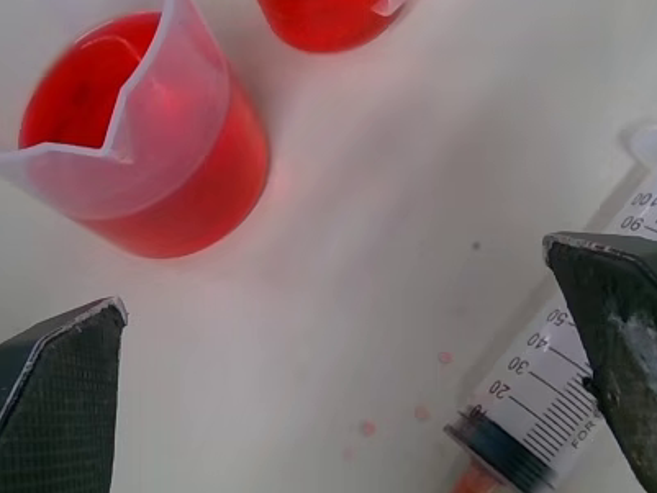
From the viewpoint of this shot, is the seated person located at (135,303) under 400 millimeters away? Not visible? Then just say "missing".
missing

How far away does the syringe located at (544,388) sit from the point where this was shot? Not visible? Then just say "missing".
It's roughly 201 millimeters from the lens.

